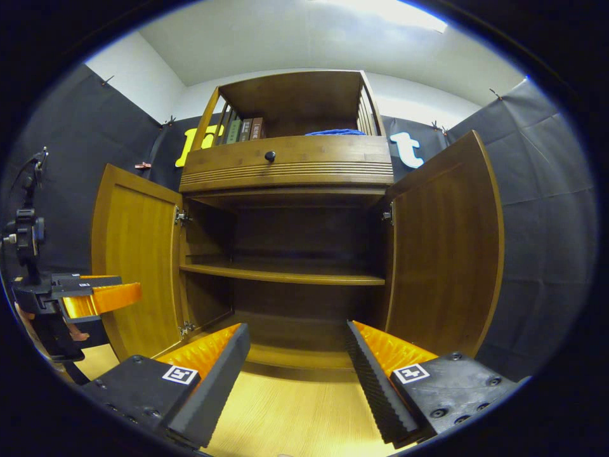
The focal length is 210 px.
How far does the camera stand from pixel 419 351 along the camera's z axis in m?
0.08

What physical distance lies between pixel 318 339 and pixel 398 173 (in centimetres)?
96.7

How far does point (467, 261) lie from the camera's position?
0.17 metres

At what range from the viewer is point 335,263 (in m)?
0.70

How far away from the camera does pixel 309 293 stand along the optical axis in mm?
722

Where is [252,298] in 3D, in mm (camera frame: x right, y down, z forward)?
(-203, 308, 732)

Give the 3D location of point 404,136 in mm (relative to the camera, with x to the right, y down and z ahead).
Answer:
(615, -641, 1017)

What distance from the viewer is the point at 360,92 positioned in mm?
611

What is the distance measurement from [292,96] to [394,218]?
27.99 inches

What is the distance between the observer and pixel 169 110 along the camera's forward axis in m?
0.98

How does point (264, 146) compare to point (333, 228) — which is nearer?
point (264, 146)

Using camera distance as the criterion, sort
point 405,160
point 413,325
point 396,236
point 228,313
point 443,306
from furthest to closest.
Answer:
point 405,160, point 228,313, point 396,236, point 413,325, point 443,306

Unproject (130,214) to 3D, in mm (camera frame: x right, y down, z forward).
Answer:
(-352, -36, 299)

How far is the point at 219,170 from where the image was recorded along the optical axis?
18.02 inches

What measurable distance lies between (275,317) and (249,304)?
0.12 metres

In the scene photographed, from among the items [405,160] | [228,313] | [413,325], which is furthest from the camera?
[405,160]

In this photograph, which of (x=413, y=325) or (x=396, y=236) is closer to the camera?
(x=413, y=325)

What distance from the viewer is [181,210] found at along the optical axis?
1.531 feet

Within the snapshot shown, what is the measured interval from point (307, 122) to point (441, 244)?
2.970 feet

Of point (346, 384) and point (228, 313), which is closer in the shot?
point (346, 384)

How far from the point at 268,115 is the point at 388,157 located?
0.69 meters

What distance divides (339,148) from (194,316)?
65.1 cm

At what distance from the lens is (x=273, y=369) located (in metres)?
0.48
